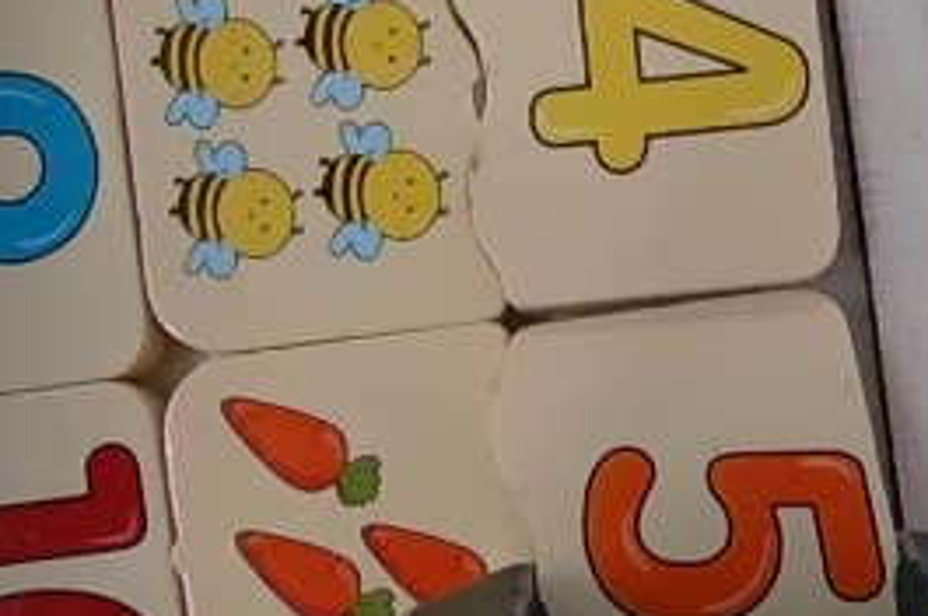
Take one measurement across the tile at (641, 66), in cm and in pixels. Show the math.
True size ≈ 2.7 cm
Opposite edges: (488, 81), (822, 49)
Apparent size = √((822 - 488)² + (81 - 49)²) = 336 px
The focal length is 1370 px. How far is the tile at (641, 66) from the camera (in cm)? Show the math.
Depth = focal length × true size / apparent size = 1370 × 2.7 / 336 = 11.0 cm
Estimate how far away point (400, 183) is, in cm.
11.1
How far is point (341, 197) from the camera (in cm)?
11.1
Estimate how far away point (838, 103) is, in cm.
11.3
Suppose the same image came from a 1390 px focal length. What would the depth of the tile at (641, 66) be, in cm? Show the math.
Depth = focal length × true size / apparent size = 1390 × 2.7 / 336 = 11.2 cm
